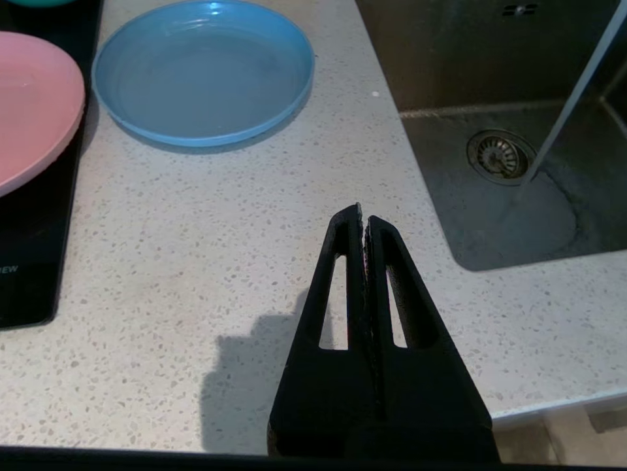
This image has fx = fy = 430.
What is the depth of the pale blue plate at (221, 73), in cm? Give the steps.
True span ≈ 18.9 cm
Endpoints: (92, 76), (313, 72)
Span in the image = sqrt((313 - 92)^2 + (76 - 72)^2) = 221 px
Depth = focal length * true span / span in the image = 430 * 18.9 / 221 = 36.8 cm
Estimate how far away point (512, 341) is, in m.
0.284
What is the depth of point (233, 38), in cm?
43.2
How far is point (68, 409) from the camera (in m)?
0.247
